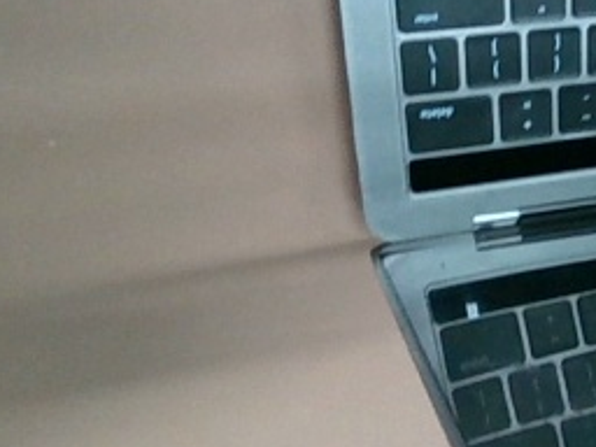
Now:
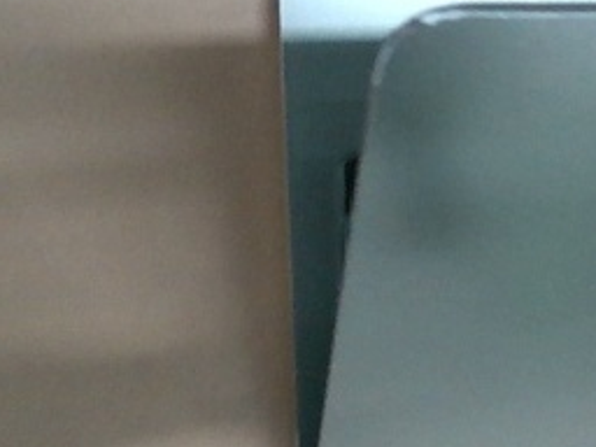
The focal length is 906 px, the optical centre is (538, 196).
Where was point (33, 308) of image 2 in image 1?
[100, 0]
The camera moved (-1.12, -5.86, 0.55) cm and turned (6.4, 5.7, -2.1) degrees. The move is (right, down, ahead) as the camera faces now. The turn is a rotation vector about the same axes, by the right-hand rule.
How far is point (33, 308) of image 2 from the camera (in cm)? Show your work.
In image 1: (100, 0)
Lens distortion: small
With the camera's turn undone = (100, 0) rotated by (-6.4, -5.7, 2.1) degrees = (-1, 78)
Parallax in y = 78 - 308 = -230 px
Pixels from centre = 78 - 196 = -118 px
Depth = (focal length × move down - pixels from centre × move ahead) / parallax = (906 × (-5.86) - (-118) × 0.55) / (-230) = (-5309.16 - (-64.9)) / (-230) = -5244.26 / (-230) = 22.8 cm
